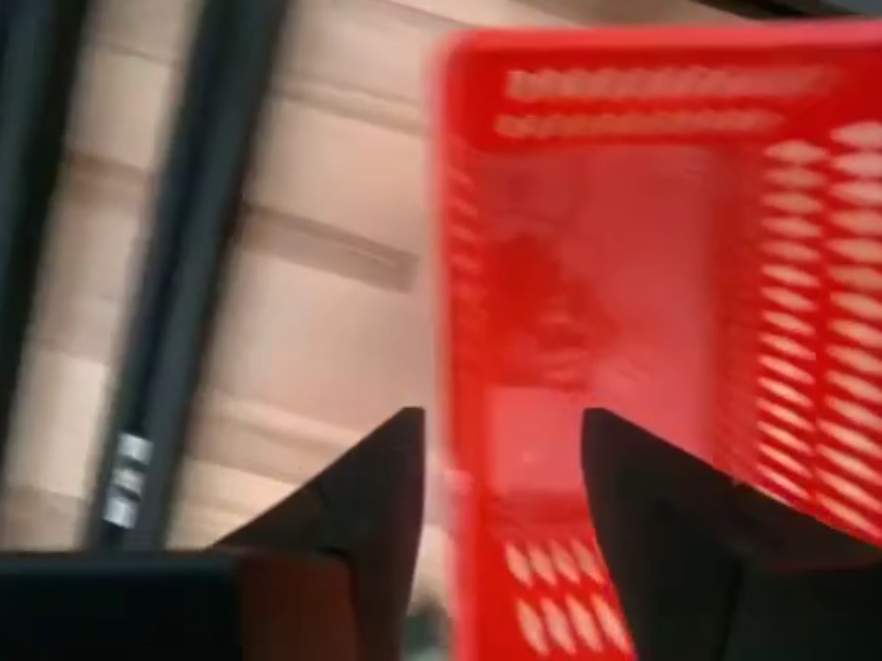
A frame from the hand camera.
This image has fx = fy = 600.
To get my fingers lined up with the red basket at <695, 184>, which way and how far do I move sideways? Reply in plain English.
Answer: Measured left/right from the fingertips, the red basket at <695, 184> sits 6.1cm to the right.
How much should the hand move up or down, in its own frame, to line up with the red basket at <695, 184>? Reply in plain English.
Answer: In the end effector frame, the vertical misalignment between the approach axis and the red basket at <695, 184> is 3.8cm up.
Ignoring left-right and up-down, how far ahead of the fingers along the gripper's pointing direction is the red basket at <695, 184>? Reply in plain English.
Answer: Looking down the gripper's axis, the fingertips are behind the red basket at <695, 184> by 8.4cm.
